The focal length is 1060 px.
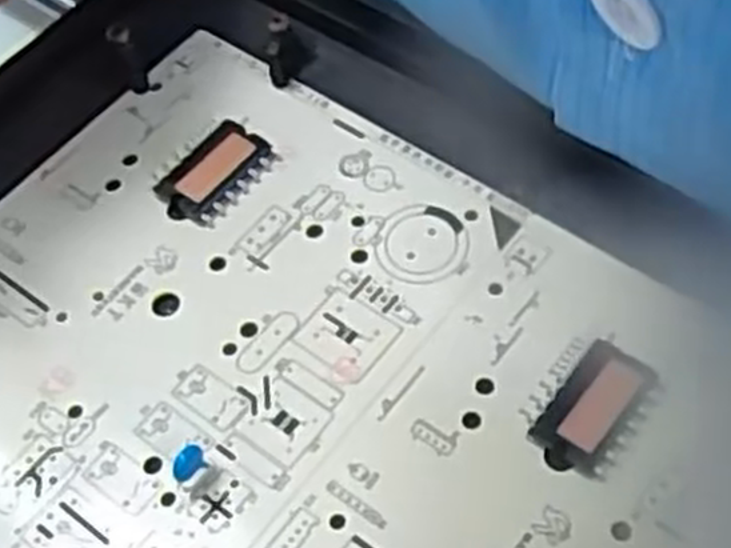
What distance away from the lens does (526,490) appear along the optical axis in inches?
10.09

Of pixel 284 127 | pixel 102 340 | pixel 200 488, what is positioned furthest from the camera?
pixel 284 127

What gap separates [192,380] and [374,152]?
89 mm

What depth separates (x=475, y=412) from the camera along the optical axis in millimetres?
269

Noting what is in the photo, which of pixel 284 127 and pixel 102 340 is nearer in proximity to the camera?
pixel 102 340

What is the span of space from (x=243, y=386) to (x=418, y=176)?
0.267ft

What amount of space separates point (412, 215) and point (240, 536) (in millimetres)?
103

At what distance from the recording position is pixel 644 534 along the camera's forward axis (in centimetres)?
24.7

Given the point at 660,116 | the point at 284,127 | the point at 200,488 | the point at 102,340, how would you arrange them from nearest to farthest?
the point at 660,116 < the point at 200,488 < the point at 102,340 < the point at 284,127

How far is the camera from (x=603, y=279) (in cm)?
28.5

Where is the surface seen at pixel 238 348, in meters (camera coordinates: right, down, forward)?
(-0.034, 0.020, 0.286)

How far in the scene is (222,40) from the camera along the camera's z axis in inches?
13.79

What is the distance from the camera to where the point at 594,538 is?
248mm

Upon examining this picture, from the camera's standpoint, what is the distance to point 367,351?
0.282 metres

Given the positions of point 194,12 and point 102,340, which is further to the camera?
point 194,12

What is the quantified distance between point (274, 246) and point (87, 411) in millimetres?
68

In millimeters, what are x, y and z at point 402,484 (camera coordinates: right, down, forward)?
(9, 52, 260)

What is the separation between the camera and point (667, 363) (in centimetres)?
26.5

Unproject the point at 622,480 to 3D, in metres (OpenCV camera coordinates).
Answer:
(0.062, 0.050, 0.254)

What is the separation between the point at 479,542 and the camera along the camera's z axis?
250 millimetres

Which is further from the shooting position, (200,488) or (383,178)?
(383,178)

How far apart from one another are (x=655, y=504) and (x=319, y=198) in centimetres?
12.9
